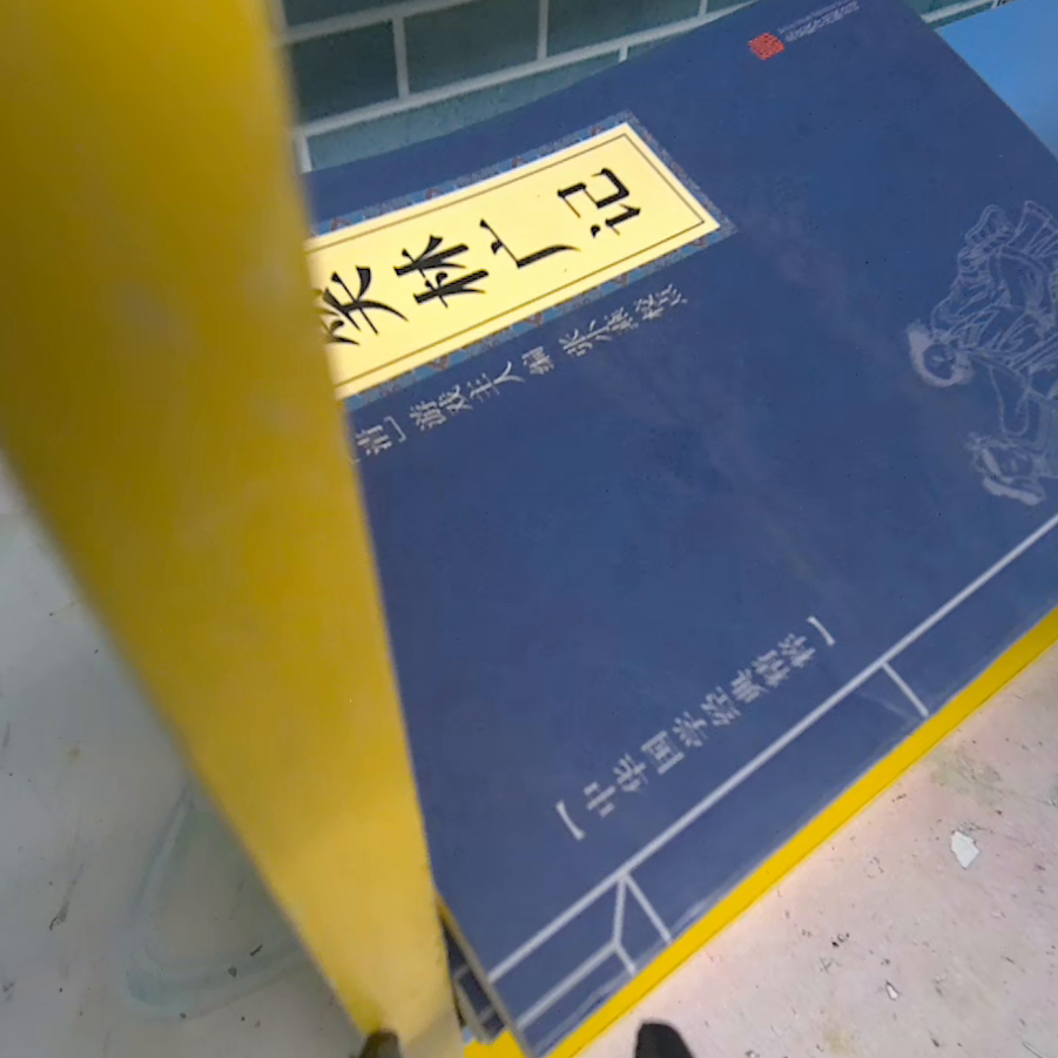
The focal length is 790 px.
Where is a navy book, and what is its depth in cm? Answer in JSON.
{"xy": [775, 379], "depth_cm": 13.9}
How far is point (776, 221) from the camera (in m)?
0.155
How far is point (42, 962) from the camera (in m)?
0.265
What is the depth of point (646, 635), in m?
0.113
